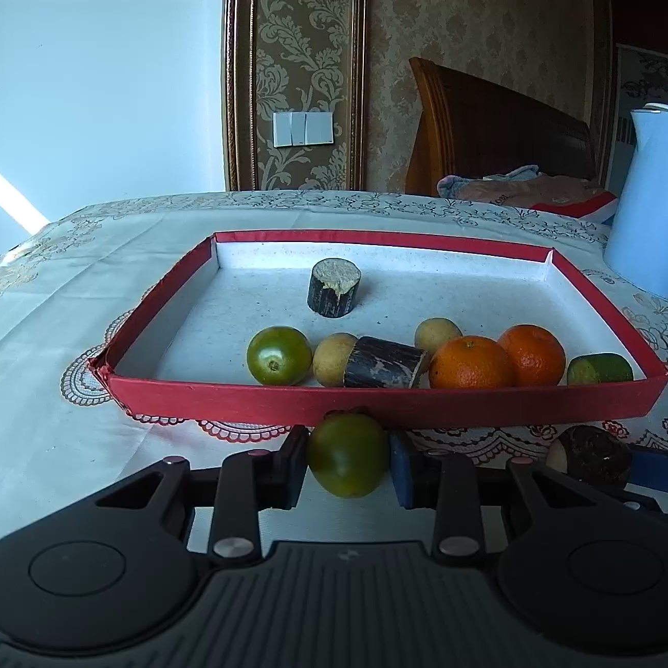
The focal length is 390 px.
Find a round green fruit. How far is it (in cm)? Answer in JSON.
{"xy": [347, 455], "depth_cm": 13.4}
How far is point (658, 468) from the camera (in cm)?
12.6
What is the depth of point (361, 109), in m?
0.939
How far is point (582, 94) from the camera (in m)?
1.822
